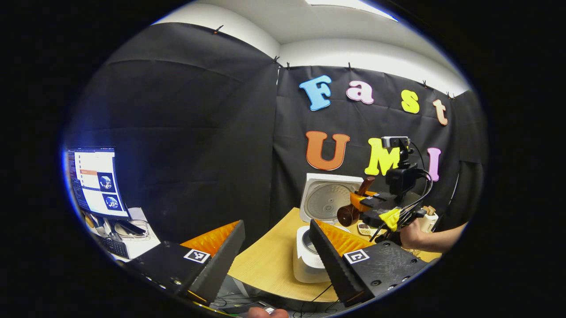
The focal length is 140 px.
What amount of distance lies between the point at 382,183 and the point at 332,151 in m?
0.45

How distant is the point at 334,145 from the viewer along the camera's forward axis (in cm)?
93.4

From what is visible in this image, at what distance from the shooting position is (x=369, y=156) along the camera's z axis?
835mm

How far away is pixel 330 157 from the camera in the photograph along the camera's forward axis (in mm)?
946

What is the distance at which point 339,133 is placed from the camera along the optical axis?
0.91 metres

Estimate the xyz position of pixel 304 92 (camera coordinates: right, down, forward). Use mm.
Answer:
(172, -621, 983)

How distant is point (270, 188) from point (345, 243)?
1014 millimetres

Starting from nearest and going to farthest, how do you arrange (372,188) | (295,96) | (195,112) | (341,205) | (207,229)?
(341,205) < (195,112) < (207,229) < (372,188) < (295,96)

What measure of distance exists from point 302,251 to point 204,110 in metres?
0.80

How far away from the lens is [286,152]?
1030mm

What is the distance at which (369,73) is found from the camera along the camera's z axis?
0.74 meters

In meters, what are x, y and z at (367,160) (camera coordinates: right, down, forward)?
(0.580, -0.005, 0.843)

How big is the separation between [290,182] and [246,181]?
13.20 inches

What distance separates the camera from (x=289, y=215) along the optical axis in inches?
32.87

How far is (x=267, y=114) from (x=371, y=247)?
3.315ft

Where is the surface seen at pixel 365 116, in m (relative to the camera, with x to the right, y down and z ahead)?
(0.591, -0.362, 0.829)

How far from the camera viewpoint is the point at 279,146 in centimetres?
103.7

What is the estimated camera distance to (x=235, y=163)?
809 millimetres

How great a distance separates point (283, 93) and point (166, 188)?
108.0 cm

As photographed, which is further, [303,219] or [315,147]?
[315,147]

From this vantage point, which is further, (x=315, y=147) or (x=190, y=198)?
(x=315, y=147)

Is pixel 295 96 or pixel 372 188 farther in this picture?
pixel 295 96

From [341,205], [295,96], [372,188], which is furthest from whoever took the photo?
[295,96]
